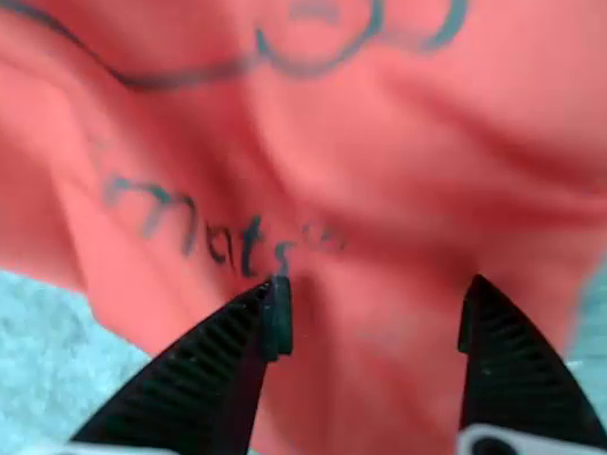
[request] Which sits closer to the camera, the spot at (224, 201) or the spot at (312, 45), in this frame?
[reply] The spot at (312, 45)
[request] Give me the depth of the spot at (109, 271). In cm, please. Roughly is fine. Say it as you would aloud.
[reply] Fourteen centimetres
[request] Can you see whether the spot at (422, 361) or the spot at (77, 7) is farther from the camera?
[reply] The spot at (422, 361)
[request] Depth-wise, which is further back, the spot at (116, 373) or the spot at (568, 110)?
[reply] The spot at (116, 373)
